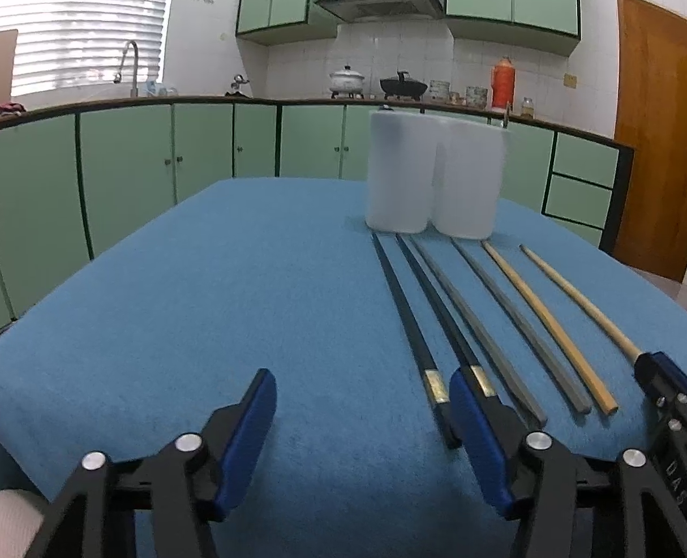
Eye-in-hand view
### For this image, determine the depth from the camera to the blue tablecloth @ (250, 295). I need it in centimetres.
Roughly 21.8 cm.

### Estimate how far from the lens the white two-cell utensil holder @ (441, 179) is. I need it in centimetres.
32.9 cm, roughly.

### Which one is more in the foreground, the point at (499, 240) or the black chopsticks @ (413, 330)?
It's the black chopsticks @ (413, 330).

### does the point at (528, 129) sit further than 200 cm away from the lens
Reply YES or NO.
NO

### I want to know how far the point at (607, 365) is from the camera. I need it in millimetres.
158 mm or so.

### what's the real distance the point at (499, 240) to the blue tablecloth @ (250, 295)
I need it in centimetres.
Roughly 27.8 cm in a straight line.

